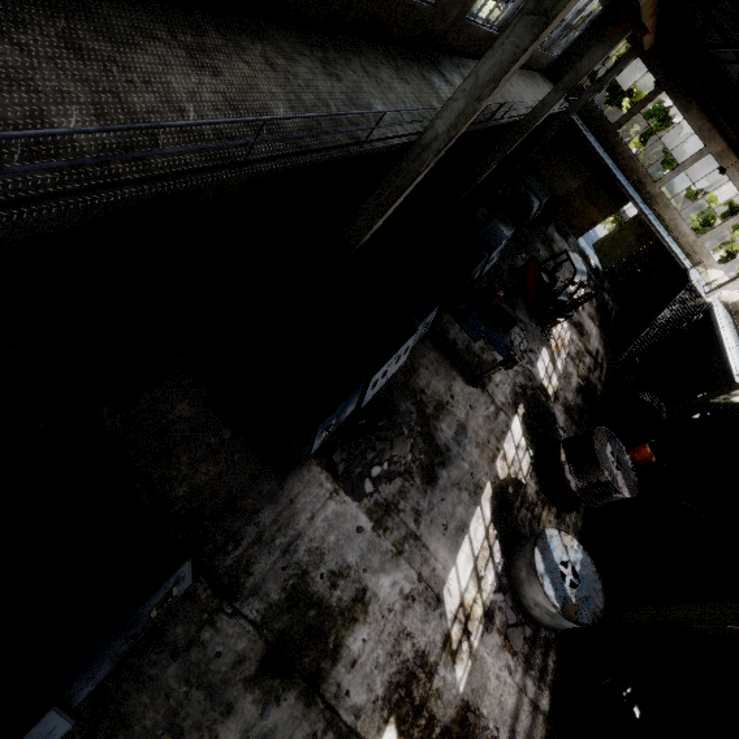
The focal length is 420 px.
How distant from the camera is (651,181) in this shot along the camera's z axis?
23.9 metres

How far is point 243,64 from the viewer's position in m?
5.49

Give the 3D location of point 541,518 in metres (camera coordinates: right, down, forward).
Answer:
(4.85, 4.21, 11.69)

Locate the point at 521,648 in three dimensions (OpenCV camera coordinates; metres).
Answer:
(3.34, 6.15, 9.14)

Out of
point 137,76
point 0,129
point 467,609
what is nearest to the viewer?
point 0,129

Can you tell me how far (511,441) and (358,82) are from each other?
9.96 m

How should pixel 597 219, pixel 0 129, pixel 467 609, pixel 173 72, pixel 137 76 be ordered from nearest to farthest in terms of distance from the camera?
1. pixel 0 129
2. pixel 137 76
3. pixel 173 72
4. pixel 467 609
5. pixel 597 219

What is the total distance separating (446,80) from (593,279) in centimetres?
1902

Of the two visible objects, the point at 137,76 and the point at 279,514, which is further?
the point at 279,514

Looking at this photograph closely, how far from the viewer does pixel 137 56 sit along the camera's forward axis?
14.3ft

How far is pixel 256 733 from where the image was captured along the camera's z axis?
18.8 feet

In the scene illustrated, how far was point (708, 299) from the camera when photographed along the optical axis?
22.4 m

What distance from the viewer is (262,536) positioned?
273 inches

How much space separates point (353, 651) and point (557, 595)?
489 cm

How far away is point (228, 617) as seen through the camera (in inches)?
242

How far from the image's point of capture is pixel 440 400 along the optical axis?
447 inches

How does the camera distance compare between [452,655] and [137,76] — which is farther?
[452,655]

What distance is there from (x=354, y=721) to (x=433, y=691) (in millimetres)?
1743

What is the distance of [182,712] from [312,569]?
251cm

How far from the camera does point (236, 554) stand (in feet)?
21.6

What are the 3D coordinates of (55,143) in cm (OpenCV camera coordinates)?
(-251, -180, 334)

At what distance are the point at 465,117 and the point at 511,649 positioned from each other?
10671 mm

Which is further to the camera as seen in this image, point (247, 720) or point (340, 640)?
point (340, 640)
